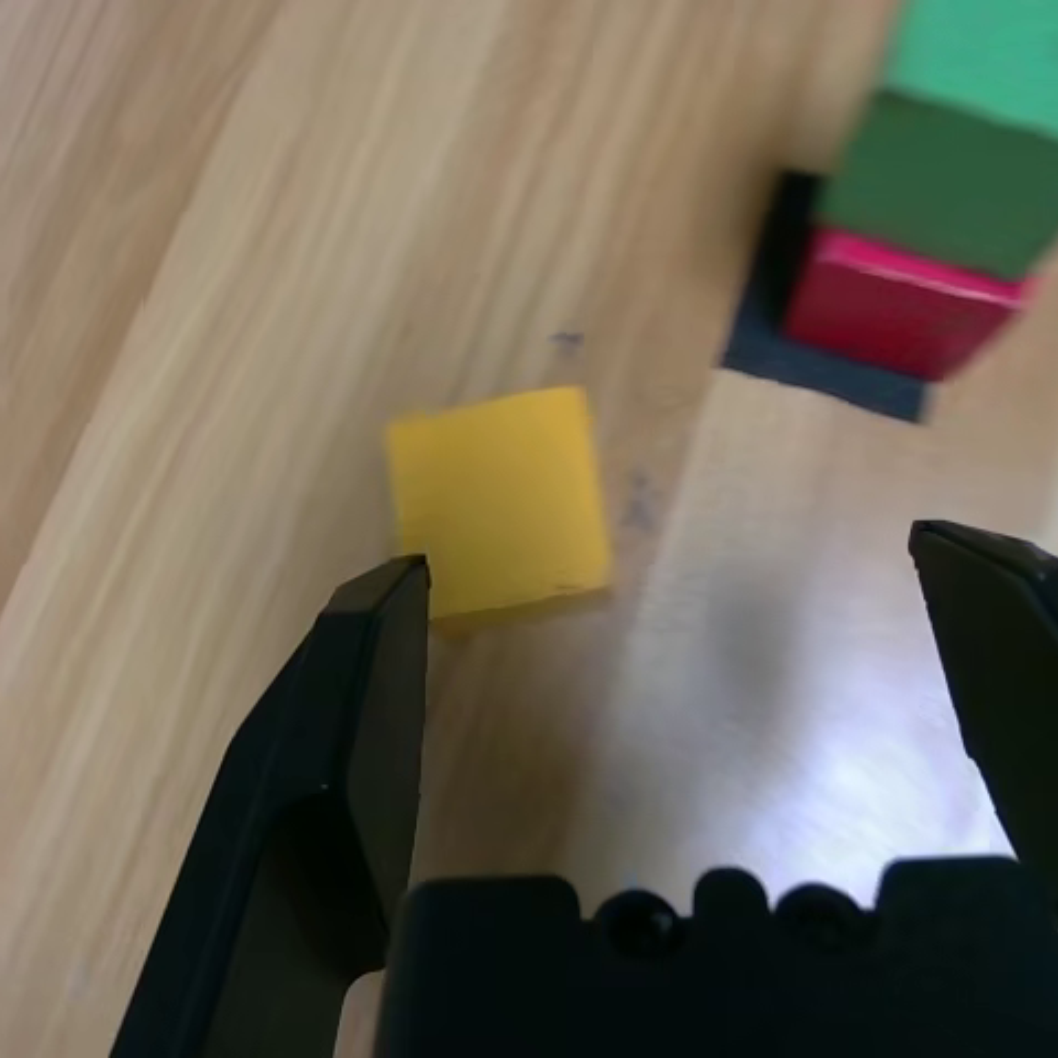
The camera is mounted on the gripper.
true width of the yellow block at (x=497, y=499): 4 cm
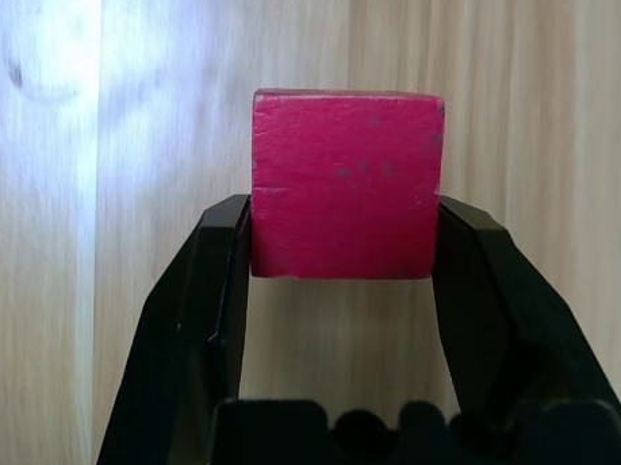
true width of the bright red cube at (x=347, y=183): 4 cm
